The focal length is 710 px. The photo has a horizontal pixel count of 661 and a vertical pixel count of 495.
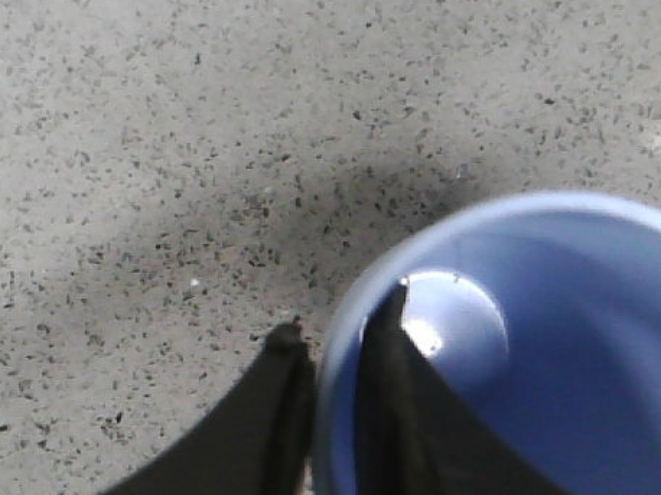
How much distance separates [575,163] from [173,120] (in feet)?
0.415

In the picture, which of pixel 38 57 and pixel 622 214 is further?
pixel 38 57

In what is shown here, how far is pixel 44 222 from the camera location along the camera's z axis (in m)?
0.219

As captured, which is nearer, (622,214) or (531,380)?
(622,214)

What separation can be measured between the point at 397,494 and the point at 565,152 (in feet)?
0.524

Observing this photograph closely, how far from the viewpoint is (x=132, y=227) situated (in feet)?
0.718

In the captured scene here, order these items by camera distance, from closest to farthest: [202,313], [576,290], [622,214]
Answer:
[622,214]
[576,290]
[202,313]

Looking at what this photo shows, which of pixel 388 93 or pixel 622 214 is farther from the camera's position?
pixel 388 93

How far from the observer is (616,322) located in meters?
0.150

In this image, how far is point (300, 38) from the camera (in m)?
0.223

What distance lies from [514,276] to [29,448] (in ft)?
0.487

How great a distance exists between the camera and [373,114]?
0.726 feet

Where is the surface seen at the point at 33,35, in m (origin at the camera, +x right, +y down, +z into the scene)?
(-0.093, -0.067, 0.224)

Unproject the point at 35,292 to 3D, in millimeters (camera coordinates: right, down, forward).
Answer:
(-89, 13, 218)

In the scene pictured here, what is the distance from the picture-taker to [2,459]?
21.4cm

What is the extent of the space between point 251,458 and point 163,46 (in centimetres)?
17.4

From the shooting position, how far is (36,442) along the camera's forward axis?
21.4 cm

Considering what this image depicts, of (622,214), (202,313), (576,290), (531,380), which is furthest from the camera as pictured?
(202,313)

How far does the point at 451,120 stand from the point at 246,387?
0.475 ft

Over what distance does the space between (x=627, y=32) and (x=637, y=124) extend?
30 millimetres

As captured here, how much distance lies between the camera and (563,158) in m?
0.220

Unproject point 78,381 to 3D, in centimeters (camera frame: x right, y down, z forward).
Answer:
(-7.5, 4.0, 21.6)

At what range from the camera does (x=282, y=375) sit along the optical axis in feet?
0.332
